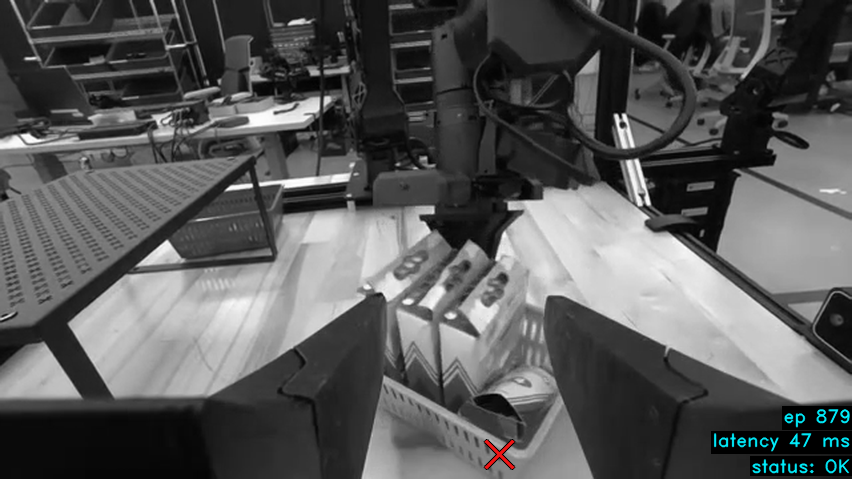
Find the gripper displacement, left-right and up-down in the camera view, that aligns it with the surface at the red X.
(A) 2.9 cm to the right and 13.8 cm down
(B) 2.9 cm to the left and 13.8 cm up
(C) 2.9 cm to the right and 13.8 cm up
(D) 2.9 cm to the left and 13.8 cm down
(A) 2.9 cm to the right and 13.8 cm down
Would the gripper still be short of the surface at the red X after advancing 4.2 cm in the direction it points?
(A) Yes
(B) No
(A) Yes
